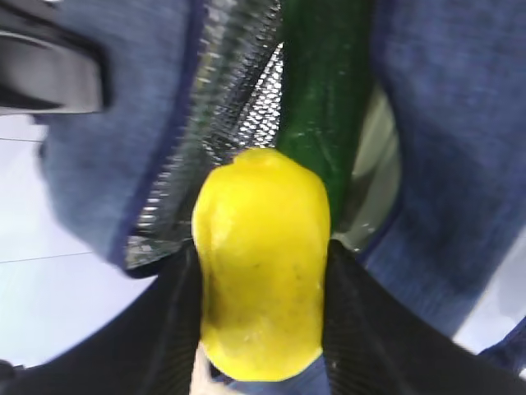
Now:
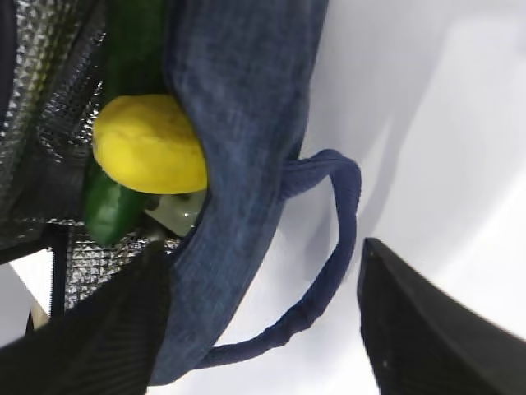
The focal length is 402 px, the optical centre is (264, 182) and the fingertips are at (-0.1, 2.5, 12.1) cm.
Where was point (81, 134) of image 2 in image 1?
[238, 137]
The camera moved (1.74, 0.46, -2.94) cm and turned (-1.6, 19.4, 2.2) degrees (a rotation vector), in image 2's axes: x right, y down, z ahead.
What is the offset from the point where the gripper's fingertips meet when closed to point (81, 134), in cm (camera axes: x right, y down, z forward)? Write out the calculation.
In image 1: (238, 137)
Lens distortion: small
Without the rotation = (238, 137) rotated by (1.6, -19.4, -2.2) degrees = (90, 125)
Disparity in x = 90 − 81 = 9 px, too small to triangulate
Estimated depth ≈ 31.2 cm
Right of the camera = (x − centre x) × depth ÷ focal length = (81 − 264) × 31.2 ÷ 402 = -14.2 cm
Down from the camera = (y − centre y) × depth ÷ focal length = (134 − 182) × 31.2 ÷ 402 = -3.7 cm
Offset = (right, down, depth) − fingertips = (-14.2, -3.7, 31.2) − (-0.1, 2.5, 12.1) = (-14.1, -6.2, 19.1) cm
Would closing now pinch that exact spot? no
